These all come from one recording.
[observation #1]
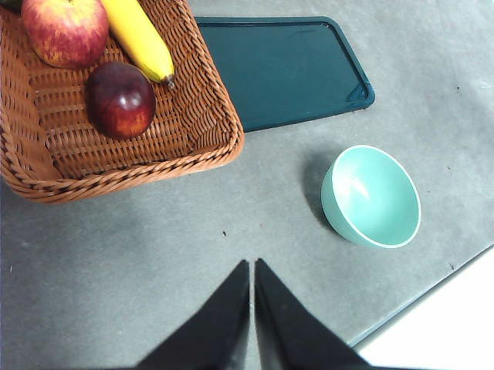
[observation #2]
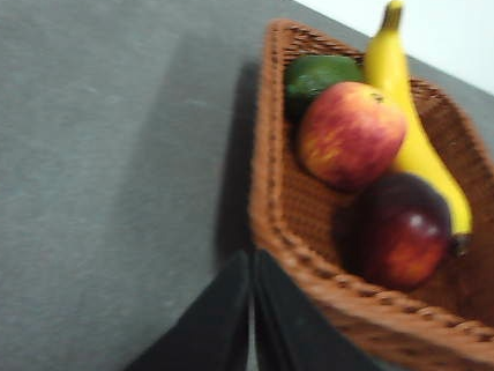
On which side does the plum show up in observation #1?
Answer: left
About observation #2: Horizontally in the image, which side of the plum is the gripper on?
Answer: left
